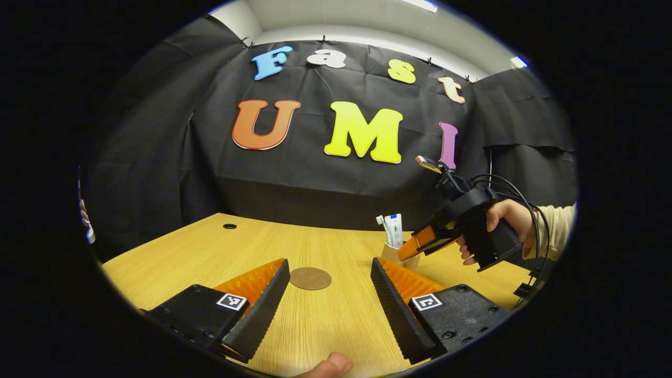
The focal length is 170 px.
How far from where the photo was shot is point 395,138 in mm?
712

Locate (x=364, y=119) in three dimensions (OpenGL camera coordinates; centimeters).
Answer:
(13.8, 38.4, -69.3)

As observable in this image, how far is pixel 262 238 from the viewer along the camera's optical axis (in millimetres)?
472

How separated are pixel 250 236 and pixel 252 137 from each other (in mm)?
461

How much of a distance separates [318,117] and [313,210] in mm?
459

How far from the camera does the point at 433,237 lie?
0.752 feet

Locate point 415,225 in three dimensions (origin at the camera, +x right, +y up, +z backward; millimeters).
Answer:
(401, -180, -749)

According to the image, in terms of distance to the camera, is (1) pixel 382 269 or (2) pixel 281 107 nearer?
(1) pixel 382 269

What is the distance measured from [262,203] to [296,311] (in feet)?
1.727

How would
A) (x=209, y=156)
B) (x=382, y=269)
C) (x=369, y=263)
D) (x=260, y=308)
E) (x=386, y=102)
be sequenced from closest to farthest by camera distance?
1. (x=260, y=308)
2. (x=382, y=269)
3. (x=369, y=263)
4. (x=209, y=156)
5. (x=386, y=102)

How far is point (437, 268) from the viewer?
1.182ft

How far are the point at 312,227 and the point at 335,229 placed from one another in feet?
0.321

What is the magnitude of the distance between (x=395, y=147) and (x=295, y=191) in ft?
1.626

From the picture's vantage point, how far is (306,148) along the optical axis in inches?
26.20

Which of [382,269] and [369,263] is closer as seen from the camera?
[382,269]

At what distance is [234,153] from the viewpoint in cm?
60.5

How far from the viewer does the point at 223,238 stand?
401mm

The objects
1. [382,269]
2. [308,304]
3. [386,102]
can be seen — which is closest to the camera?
[382,269]

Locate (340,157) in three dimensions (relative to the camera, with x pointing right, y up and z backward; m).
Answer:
(0.029, 0.169, -0.688)

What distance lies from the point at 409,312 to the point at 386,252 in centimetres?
29.9

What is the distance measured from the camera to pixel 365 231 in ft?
2.332

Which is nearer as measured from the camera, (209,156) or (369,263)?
(369,263)

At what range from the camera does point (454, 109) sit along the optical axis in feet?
2.235
